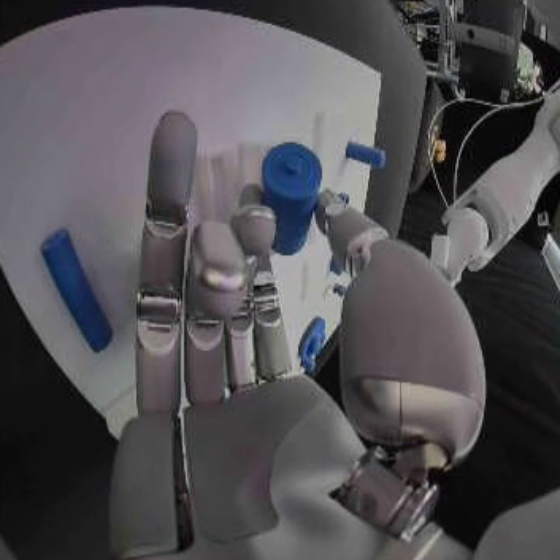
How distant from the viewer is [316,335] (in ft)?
1.04

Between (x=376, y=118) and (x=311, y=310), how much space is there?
0.817 ft

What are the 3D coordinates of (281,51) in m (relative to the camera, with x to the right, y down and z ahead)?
(0.000, -0.128, 0.115)

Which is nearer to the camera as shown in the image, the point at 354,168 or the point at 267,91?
the point at 267,91

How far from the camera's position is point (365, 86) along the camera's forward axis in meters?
0.20

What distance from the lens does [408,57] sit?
0.29m

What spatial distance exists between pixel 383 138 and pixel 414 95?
24.3cm

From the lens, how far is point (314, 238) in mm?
233

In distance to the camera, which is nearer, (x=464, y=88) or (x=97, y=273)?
(x=97, y=273)

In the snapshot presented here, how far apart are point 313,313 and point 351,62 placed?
262 mm

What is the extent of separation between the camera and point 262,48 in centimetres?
10.6

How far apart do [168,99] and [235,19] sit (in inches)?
2.26

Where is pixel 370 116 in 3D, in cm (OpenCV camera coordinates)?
(12.1, -17.5, 23.7)

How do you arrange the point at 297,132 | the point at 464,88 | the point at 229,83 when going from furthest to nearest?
the point at 464,88
the point at 297,132
the point at 229,83

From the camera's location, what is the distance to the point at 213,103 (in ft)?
0.34

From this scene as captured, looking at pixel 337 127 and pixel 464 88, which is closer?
pixel 337 127

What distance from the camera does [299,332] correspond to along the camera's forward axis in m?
0.29

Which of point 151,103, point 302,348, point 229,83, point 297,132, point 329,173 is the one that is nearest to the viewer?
point 151,103

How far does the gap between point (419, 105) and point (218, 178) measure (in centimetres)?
63.2

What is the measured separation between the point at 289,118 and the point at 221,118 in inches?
2.37

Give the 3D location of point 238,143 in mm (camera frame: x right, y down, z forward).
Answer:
(-27, -70, 125)

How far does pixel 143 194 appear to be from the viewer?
3.75 inches

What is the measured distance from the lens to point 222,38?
0.09 m
